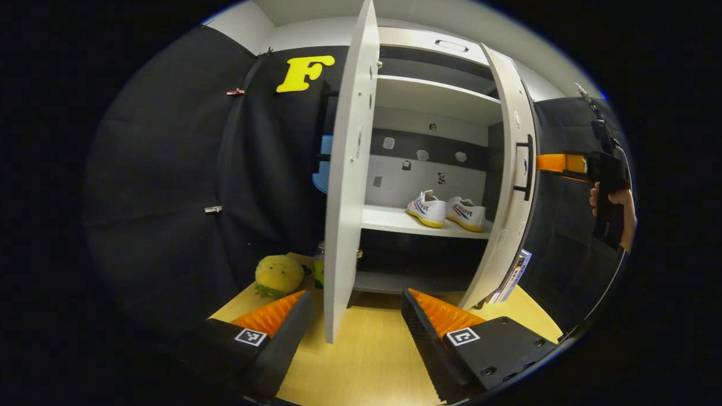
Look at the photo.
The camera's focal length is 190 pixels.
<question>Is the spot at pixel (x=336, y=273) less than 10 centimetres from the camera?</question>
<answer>No</answer>
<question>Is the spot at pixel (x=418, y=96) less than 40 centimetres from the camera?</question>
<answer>No</answer>
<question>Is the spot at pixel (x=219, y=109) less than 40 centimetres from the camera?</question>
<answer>No</answer>
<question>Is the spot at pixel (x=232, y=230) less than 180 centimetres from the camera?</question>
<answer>Yes</answer>
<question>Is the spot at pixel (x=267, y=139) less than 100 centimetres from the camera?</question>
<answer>Yes</answer>
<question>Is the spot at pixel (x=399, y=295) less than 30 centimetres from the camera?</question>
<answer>No</answer>
